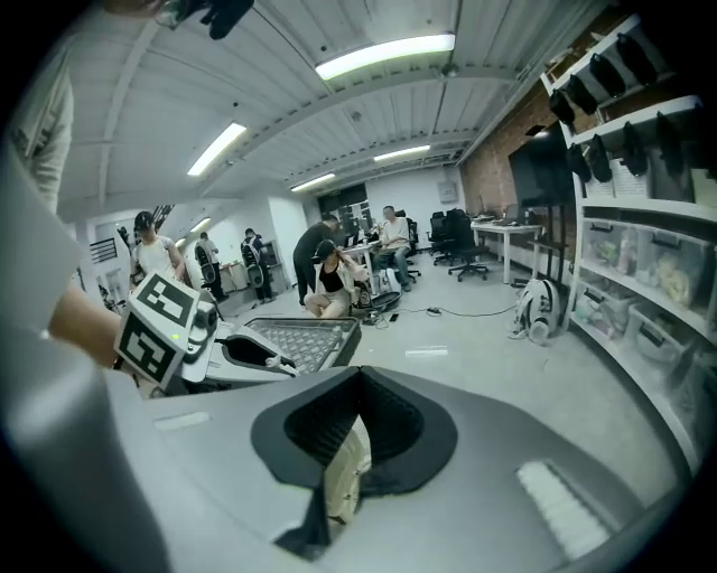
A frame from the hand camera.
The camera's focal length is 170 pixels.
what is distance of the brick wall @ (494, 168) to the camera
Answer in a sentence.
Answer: Its depth is about 7.5 ft.
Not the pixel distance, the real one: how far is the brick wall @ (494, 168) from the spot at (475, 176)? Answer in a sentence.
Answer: I'd say 3.1 ft.
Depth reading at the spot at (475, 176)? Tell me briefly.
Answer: Roughly 10.3 ft.
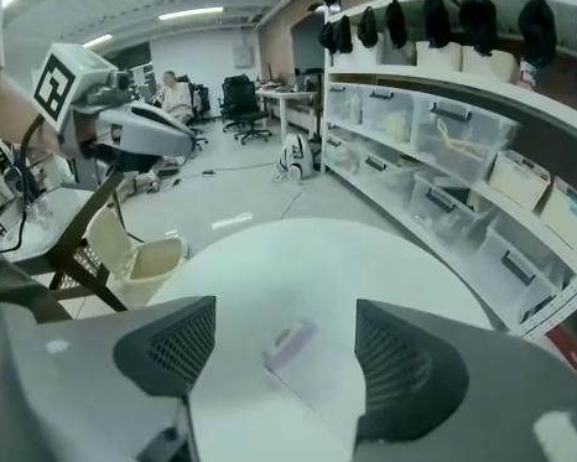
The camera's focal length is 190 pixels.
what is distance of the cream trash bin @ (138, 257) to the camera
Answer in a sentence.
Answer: Its depth is about 2.1 ft.
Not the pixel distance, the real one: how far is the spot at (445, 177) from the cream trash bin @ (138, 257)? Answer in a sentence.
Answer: I'd say 5.3 ft.
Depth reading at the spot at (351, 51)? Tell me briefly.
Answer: Roughly 3.0 ft.
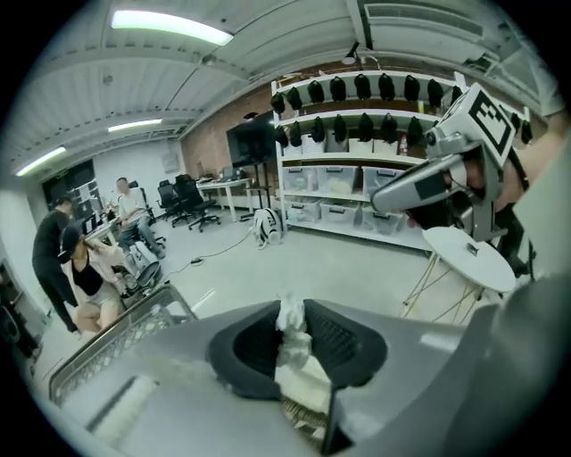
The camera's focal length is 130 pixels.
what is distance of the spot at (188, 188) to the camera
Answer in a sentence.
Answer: Its depth is about 7.4 ft.
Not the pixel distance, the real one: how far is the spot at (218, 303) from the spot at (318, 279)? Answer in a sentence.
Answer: I'd say 2.9 ft.
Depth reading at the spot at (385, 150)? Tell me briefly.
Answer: Roughly 3.3 ft.
